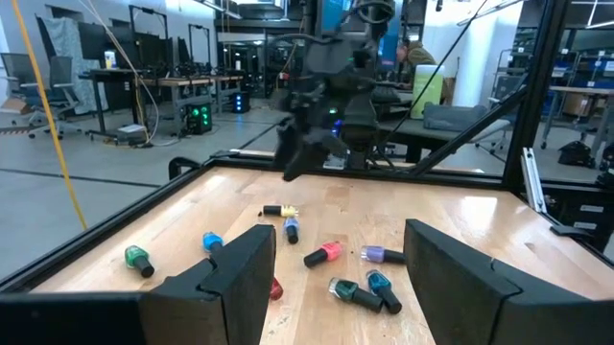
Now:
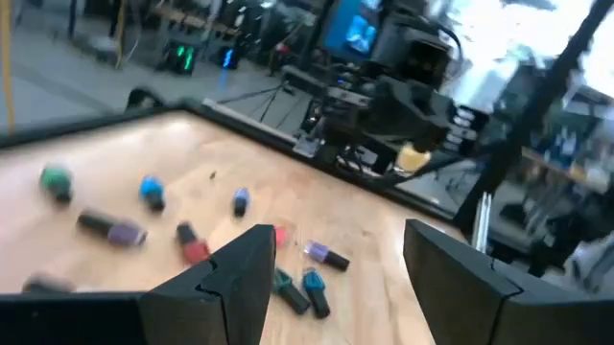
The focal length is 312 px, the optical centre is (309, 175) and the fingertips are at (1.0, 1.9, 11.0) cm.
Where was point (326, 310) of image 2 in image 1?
[398, 305]
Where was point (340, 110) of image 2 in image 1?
[352, 118]
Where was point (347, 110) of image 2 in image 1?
[361, 116]
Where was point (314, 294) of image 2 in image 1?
[382, 293]
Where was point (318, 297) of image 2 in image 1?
[386, 295]
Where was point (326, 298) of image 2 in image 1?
[394, 293]
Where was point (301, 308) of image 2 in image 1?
[376, 307]
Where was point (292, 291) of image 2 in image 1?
[362, 295]
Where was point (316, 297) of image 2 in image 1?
[384, 295]
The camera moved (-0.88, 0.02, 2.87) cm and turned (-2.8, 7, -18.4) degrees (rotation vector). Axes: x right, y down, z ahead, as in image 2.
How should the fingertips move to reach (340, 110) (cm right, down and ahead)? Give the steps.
Same point in image 1: (352, 118)
Lens distortion: small
Corrected for the turn = (352, 118) rotated by (2.8, -7, 18.4) degrees = (333, 114)
Disparity in x = 333 − 340 = -7 px, too small to triangulate
Depth by eye ≈ 33.1 cm
Right of the camera = (x − centre x) × depth ÷ focal length = (340 − 309) × 33.1 ÷ 312 = 3.3 cm
Down from the camera = (y − centre y) × depth ÷ focal length = (110 − 175) × 33.1 ÷ 312 = -6.9 cm
From the fingertips = (right, down, depth) − fingertips = (3.3, -6.9, 33.1) − (1.0, 1.9, 11.0) = (2.3, -8.8, 22.1) cm
Would the fingertips close on that exact spot? no
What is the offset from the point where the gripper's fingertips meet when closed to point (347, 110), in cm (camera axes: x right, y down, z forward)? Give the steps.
Same point in image 1: (361, 116)
Lens distortion: small
Corrected for the turn = (361, 116) rotated by (2.8, -7, 18.4) degrees = (342, 115)
Disparity in x = 342 − 347 = -5 px, too small to triangulate
Depth by eye ≈ 33.2 cm
Right of the camera = (x − centre x) × depth ÷ focal length = (347 − 309) × 33.2 ÷ 312 = 4.0 cm
Down from the camera = (y − centre y) × depth ÷ focal length = (110 − 175) × 33.2 ÷ 312 = -6.9 cm
From the fingertips = (right, down, depth) − fingertips = (4.0, -6.9, 33.2) − (1.0, 1.9, 11.0) = (3.0, -8.8, 22.2) cm
Would the fingertips close on that exact spot? no
